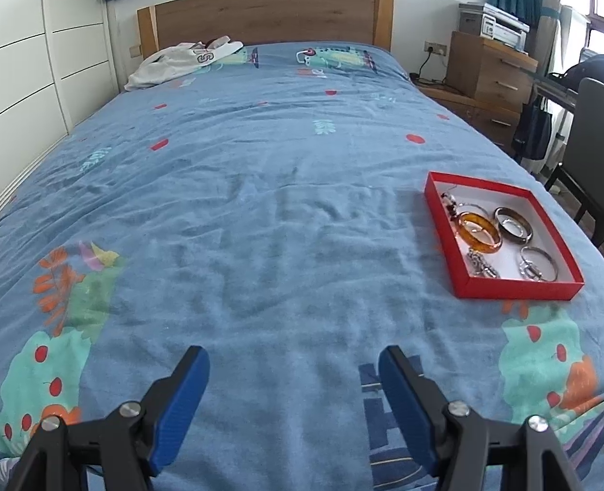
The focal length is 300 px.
3D distance between the wooden headboard at (265, 18) and the spot at pixel (176, 65) = 64.9 centimeters
estimated depth of the wooden headboard at (265, 18) = 139.0 centimeters
closer: the crumpled white garment at (183, 64) or the spot at pixel (215, 106) = the spot at pixel (215, 106)
the spot at pixel (379, 188) or the spot at pixel (176, 65) nearer camera = the spot at pixel (379, 188)
farther from camera (the spot at pixel (135, 156) vs the spot at pixel (108, 391)) = the spot at pixel (135, 156)
